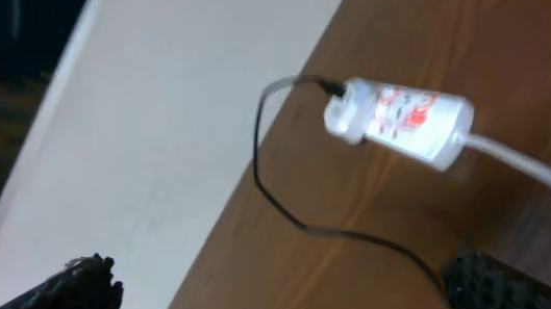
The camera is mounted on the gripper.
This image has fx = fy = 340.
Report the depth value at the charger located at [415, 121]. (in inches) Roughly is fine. 13 inches
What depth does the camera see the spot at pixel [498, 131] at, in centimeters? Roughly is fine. 28 centimeters
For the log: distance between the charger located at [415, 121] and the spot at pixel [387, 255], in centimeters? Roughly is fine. 13 centimeters
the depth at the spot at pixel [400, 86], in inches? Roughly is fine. 16 inches
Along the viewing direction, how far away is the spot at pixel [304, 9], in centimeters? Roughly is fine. 63 centimeters
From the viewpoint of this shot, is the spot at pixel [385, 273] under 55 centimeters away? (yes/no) Yes
